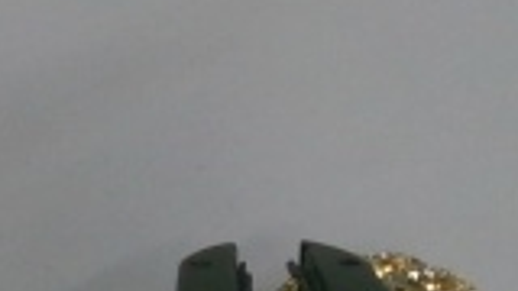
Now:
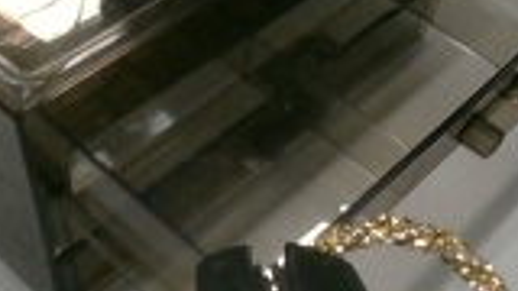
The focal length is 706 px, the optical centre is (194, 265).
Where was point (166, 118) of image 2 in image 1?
out of view
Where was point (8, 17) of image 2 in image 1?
out of view
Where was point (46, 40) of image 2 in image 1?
out of view
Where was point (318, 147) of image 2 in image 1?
out of view
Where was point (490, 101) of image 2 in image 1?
out of view
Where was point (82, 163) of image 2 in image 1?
out of view
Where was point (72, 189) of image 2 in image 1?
out of view
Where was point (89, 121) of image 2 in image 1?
out of view
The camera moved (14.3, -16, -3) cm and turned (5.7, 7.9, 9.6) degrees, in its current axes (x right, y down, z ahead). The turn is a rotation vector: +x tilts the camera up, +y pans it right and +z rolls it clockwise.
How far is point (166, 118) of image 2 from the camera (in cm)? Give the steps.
Match in image 1: out of view, so can't triangulate
Estimated depth: about 21.3 cm
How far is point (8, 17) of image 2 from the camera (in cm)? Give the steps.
Match in image 1: out of view, so can't triangulate
Estimated depth: about 19.1 cm
